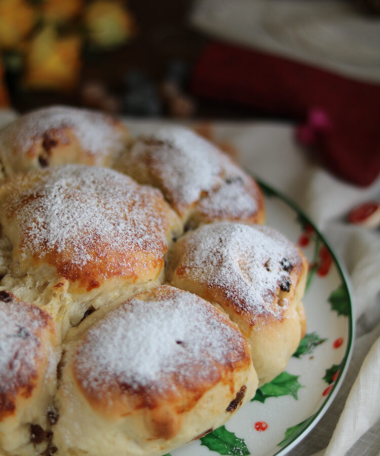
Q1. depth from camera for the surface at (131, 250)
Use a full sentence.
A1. Looking through the camera, the surface at (131, 250) is about 32.5 centimetres away.

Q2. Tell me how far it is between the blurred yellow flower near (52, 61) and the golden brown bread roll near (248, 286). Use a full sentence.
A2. A string stretched from the blurred yellow flower near (52, 61) to the golden brown bread roll near (248, 286) would measure 32.5 centimetres.

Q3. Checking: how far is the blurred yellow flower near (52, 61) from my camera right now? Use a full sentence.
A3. Seen from the camera, the blurred yellow flower near (52, 61) lies at a depth of 58.5 centimetres.

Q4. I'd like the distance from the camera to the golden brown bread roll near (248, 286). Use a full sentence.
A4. The camera's distance to the golden brown bread roll near (248, 286) comes out to 32.5 centimetres.

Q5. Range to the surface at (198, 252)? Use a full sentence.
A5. The surface at (198, 252) sits 33.5 centimetres from the camera.

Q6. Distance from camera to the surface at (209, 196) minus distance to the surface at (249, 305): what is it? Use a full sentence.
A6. Along the depth axis, the surface at (209, 196) lies beyond the surface at (249, 305) by 5.5 centimetres.

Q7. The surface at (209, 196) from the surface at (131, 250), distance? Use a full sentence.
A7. The real-world distance between the surface at (209, 196) and the surface at (131, 250) is approximately 6.5 centimetres.

